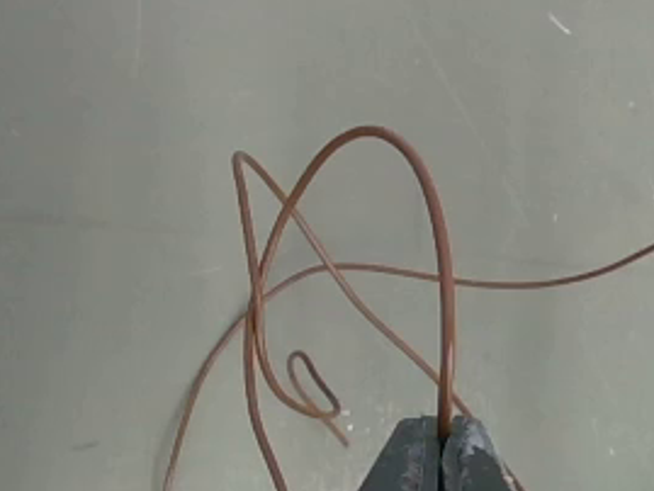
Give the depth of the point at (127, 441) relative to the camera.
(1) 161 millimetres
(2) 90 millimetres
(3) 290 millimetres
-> 3
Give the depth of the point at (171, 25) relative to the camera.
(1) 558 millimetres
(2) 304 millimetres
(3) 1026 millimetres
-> 2
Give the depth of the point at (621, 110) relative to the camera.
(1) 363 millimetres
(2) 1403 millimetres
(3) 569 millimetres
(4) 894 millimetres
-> 1
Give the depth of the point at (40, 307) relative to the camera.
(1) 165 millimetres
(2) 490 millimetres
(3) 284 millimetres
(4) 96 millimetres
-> 3
